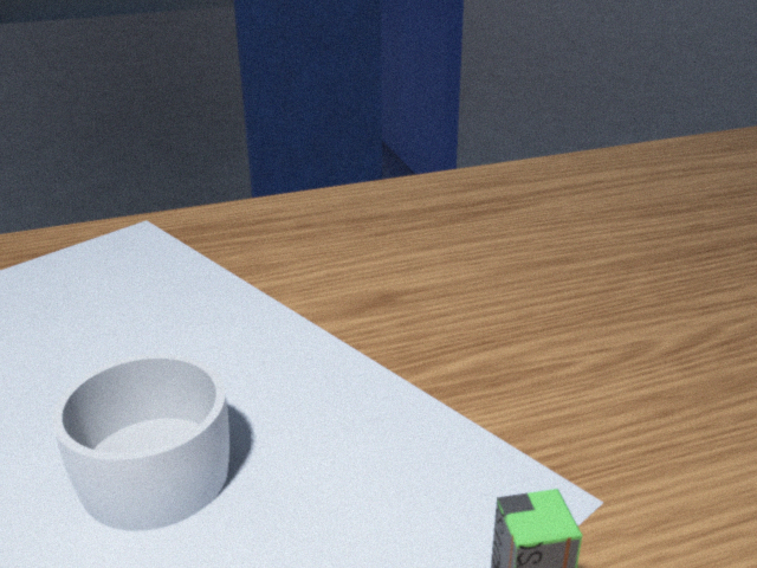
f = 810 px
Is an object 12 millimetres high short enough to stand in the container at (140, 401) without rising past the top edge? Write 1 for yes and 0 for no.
1
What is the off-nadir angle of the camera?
Roughly 60 degrees
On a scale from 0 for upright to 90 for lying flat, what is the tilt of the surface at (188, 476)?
Roughly 3 degrees
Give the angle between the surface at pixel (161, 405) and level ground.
Roughly 85 degrees
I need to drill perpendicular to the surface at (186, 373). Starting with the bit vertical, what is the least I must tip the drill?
Roughly 90 degrees
